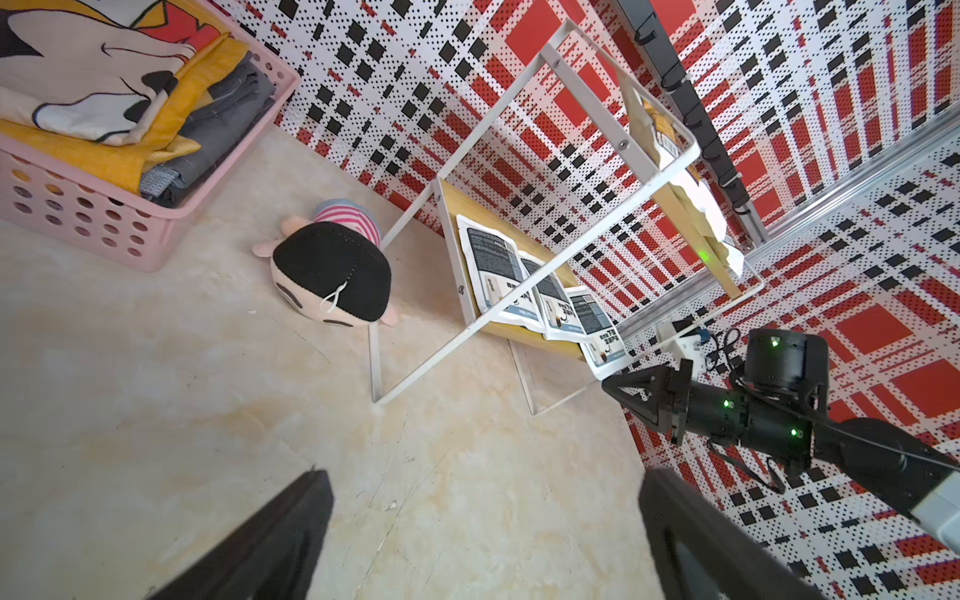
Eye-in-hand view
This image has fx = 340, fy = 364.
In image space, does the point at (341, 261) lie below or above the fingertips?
above
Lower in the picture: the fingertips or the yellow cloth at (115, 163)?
the fingertips
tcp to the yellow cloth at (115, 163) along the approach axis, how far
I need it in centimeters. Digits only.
18.6
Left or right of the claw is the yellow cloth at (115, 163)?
left
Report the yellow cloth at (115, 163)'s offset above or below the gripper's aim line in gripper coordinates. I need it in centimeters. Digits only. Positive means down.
-6.0
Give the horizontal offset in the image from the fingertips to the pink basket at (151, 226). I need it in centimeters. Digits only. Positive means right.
-24.4
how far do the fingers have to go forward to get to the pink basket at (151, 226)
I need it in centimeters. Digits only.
18.0
